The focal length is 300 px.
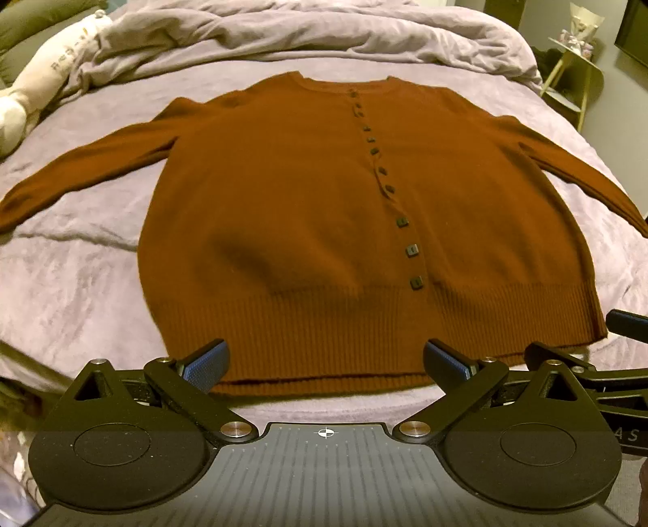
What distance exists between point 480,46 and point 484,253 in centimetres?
80.1

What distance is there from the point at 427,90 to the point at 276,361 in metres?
0.531

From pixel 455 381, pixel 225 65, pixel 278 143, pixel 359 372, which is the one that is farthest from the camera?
pixel 225 65

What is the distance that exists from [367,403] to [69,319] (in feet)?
0.932

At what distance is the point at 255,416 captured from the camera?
0.197 metres

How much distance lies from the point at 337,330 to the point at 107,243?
253mm

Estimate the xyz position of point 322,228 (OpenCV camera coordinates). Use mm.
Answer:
(-3, -33, 258)

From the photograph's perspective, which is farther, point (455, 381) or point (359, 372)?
point (359, 372)

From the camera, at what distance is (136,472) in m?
0.041

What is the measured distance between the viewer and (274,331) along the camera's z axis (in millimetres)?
218

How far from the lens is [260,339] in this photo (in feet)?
0.703

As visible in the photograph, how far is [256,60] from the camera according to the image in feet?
1.928

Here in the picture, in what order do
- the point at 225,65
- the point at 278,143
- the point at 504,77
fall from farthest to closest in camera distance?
the point at 504,77, the point at 225,65, the point at 278,143

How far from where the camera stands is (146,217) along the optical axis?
256 millimetres

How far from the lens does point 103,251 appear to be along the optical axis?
256 millimetres

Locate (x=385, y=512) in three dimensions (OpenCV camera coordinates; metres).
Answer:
(0.010, 0.042, 0.039)

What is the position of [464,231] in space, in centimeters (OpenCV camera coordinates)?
(13.5, -3.5, 27.1)

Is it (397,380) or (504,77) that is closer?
(397,380)

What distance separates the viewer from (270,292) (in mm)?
230

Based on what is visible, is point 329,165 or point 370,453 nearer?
point 370,453

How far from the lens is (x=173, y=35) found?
1.752 ft

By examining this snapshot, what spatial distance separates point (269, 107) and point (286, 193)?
0.698 feet

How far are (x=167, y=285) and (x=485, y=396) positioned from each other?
23.5 cm
